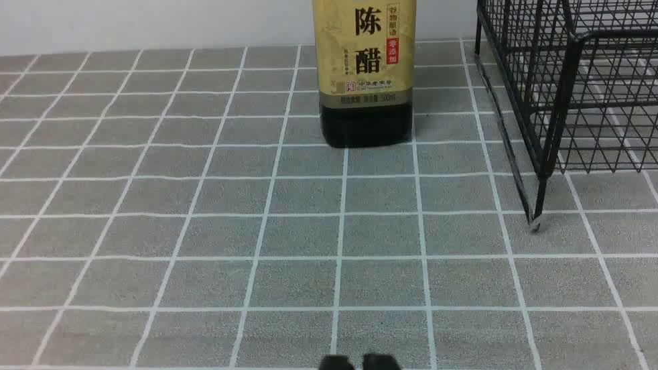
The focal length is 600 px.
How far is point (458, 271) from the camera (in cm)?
33.1
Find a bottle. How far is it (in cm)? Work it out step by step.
Location: (364, 27)
Opposite edges: (317, 73), (413, 73)
Span in the image = 413 − 317 = 96 px
Real span ≈ 6.1 cm
Depth = focal length × real span / span in the image = 600 × 6.1 / 96 = 38.1 cm
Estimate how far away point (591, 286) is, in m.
0.319
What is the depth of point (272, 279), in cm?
33.2
